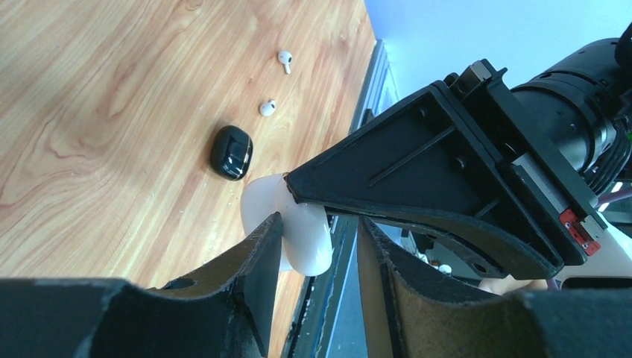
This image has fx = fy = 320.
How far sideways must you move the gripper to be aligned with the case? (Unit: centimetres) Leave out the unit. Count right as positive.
-1.0
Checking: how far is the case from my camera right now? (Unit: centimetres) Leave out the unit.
15.1
